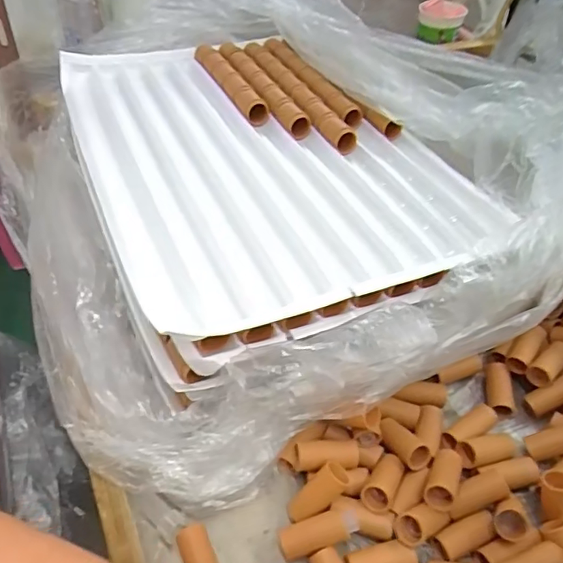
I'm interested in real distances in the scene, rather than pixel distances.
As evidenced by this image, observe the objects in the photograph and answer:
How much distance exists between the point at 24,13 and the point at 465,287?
0.655 meters

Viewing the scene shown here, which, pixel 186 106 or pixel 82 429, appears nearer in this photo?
pixel 82 429

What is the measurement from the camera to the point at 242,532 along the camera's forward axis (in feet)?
1.246

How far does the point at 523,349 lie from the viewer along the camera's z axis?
0.477 metres

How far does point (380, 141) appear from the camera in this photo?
0.536 m

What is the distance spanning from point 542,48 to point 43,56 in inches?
25.46

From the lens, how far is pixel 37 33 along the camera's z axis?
0.668 m

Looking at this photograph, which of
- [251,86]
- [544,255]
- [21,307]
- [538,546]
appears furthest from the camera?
[21,307]

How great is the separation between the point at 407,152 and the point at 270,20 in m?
0.276

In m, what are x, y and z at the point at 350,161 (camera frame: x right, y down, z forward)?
(0.067, -0.117, 0.519)

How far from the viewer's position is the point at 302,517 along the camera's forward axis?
1.227 feet

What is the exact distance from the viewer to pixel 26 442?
63.7 cm

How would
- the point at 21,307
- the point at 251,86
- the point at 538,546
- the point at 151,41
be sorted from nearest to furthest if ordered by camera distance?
the point at 538,546 → the point at 251,86 → the point at 151,41 → the point at 21,307

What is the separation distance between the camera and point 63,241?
48.4 centimetres

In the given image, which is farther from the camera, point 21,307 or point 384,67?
point 21,307

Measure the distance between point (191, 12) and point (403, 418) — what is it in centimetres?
53.1

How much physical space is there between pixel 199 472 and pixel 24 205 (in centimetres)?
34.5

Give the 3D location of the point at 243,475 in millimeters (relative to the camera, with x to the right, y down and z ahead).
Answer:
(-28, 143, 392)

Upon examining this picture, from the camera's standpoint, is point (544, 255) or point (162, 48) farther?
point (162, 48)

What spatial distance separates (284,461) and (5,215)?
0.379m

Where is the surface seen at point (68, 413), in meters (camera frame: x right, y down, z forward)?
(-0.153, 0.095, 0.382)

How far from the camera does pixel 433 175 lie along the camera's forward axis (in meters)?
0.508

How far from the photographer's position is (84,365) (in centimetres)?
40.8
